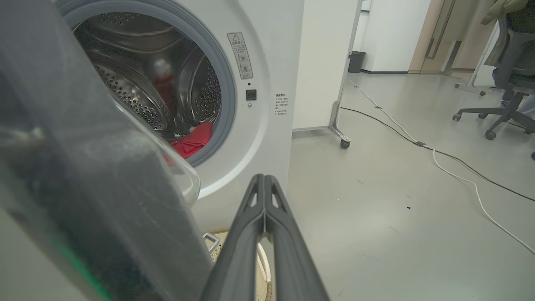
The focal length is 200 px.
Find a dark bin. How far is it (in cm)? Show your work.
Position in the image: (357, 55)
Opposite edges: (354, 72), (358, 51)
Apparent span = sqrt((358 - 354)^2 + (72 - 51)^2) = 21 px
True span: about 28.1 cm
Depth = focal length * true span / apparent span = 200 * 28.1 / 21 = 267.6 cm
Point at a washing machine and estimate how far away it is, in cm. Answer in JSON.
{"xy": [194, 59], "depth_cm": 61.9}
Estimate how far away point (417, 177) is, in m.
0.979
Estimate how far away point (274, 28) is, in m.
0.348
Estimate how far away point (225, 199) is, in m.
0.521
